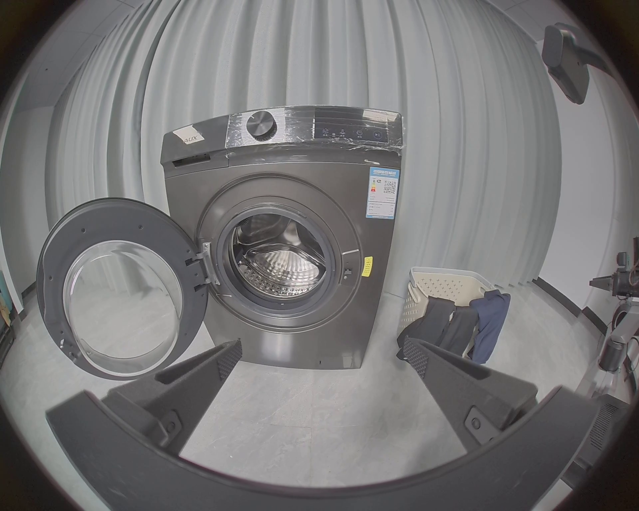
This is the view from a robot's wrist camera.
[request] Say the depth of the spot at (x=371, y=383). In millimetres, please. A rough figure will do. Spell it out.
[reply] five hundred fifty-one millimetres
[request] Is the spot at (x=450, y=334) farther from the camera than the spot at (x=194, y=287), or is it the other way around?
[reply] the spot at (x=450, y=334)
[request] If I'm looking through this camera, how far away is the spot at (x=247, y=407)? In millimetres, please. A rough figure will do. Spell it out.
[reply] four hundred forty-nine millimetres
[request] What's the distance to the spot at (x=308, y=321) from the camera position? In millimetres, please. A rough figure will do. Spell it out.
[reply] four hundred ninety-eight millimetres
[request] does the spot at (x=421, y=392) sit closer to the lens than the spot at (x=255, y=123) does
[reply] no
[request] Distance between the spot at (x=450, y=334) and the spot at (x=371, y=383) please
In millimetres, please. A rough figure will do. Spell it out.
[reply] three hundred forty-three millimetres
